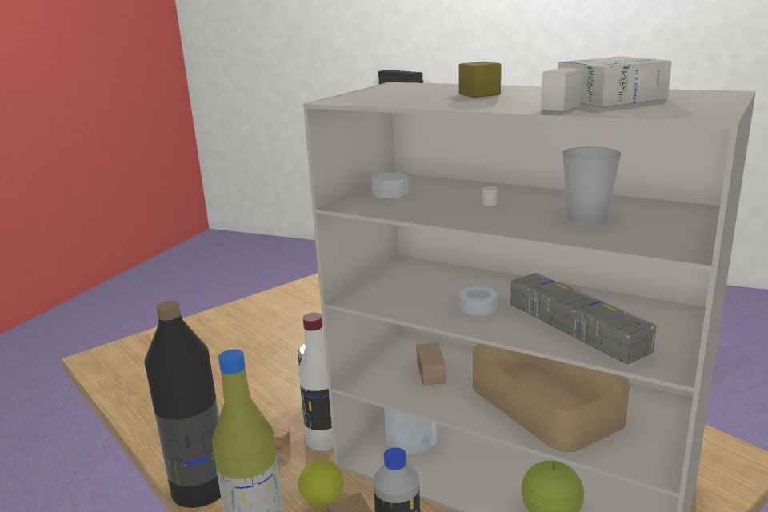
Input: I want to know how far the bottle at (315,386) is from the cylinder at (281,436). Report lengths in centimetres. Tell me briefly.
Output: The distance is about 12.0 cm.
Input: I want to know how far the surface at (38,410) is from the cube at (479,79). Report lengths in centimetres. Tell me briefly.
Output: The distance is about 257.0 cm.
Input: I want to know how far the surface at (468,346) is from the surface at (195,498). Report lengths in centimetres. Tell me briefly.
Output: The distance is about 48.2 cm.
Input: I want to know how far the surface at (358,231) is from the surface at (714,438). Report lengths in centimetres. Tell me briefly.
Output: The distance is about 66.9 cm.
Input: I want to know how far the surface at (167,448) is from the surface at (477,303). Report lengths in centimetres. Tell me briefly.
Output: The distance is about 48.9 cm.
